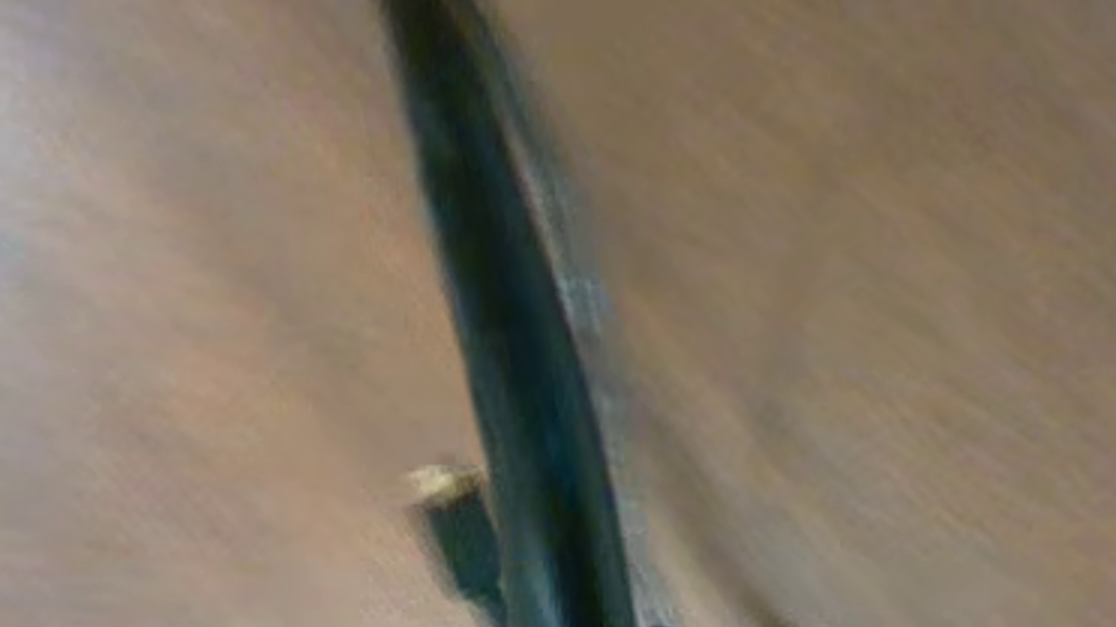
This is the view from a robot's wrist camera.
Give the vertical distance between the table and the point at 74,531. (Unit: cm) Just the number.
0.0
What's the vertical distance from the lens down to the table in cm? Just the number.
24.2
